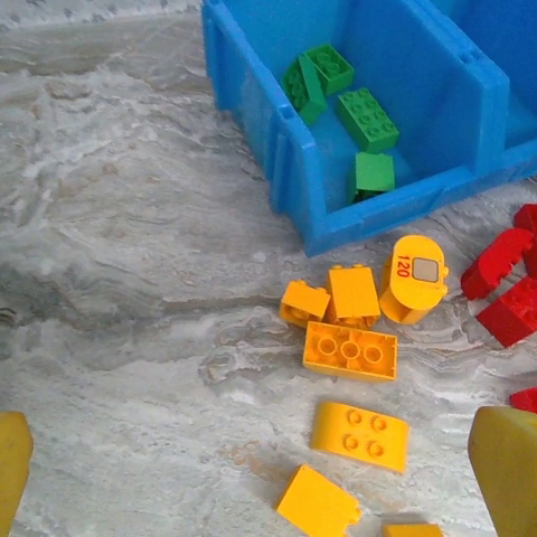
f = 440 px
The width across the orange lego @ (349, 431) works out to 0.03 m.
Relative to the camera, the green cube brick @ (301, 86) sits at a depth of 0.42 m.
